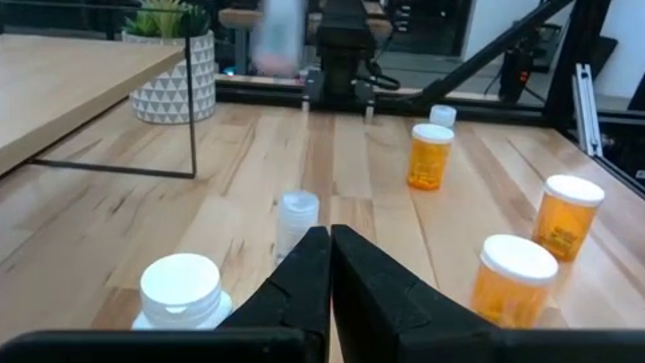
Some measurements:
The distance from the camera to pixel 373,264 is 3.3 in.
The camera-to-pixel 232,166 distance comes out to 20.4 in.
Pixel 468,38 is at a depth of 150.0 in.
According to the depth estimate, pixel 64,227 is 15.0 in from the camera.
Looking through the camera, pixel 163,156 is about 20.6 in away.
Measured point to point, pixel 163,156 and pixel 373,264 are 19.3 in apart.
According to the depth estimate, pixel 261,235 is 15.8 in from the camera.
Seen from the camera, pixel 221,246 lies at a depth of 15.0 in.
